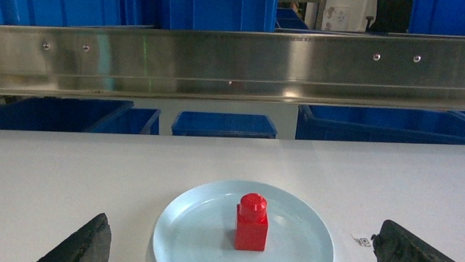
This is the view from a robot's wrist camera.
Input: How far back from the lens is the red block? No need to be exact.
Output: 32 centimetres or so.
Input: Determine whether the red block is positioned to the right of the gripper in the frame.
Output: Yep
